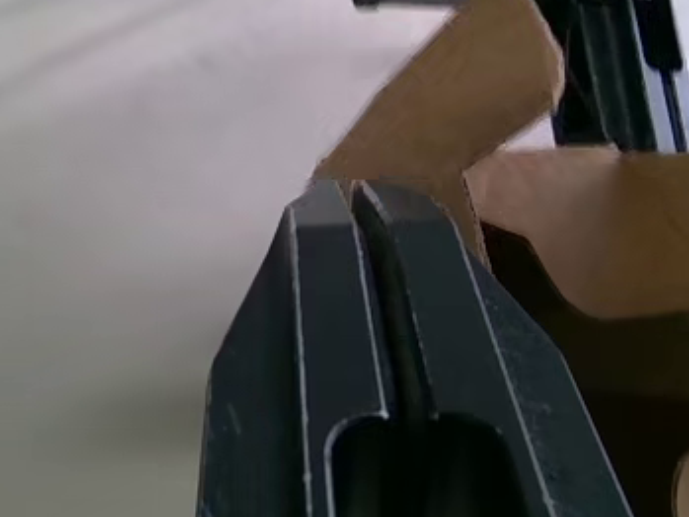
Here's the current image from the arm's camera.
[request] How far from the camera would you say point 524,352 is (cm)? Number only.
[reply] 6.8
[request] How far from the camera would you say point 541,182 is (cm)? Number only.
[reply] 11.3
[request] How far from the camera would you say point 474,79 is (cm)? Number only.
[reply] 11.0
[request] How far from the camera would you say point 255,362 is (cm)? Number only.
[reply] 6.6
